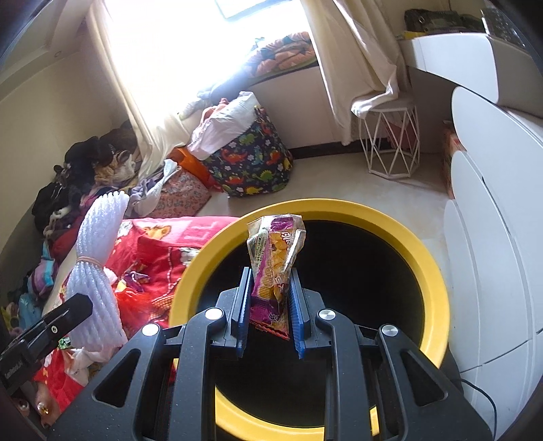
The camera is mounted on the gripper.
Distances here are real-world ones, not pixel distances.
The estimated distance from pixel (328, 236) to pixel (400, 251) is 96 mm.
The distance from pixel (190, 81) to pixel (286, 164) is 1250 mm.
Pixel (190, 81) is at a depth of 1485 mm.
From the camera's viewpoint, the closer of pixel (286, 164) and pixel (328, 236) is pixel (328, 236).
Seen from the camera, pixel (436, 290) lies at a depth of 138 mm.
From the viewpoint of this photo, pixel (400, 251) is 193 mm away.
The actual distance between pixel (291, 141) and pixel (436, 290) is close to 1416 mm.
